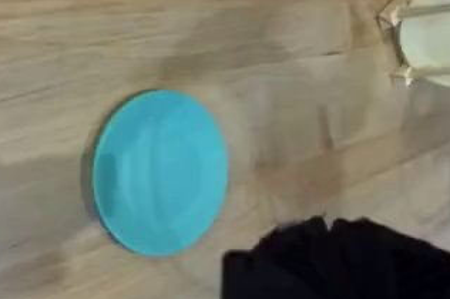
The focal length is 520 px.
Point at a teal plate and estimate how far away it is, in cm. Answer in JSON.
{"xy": [161, 157], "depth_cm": 35.8}
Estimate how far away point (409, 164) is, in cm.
60.6
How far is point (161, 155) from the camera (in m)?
0.358
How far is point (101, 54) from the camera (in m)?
0.326
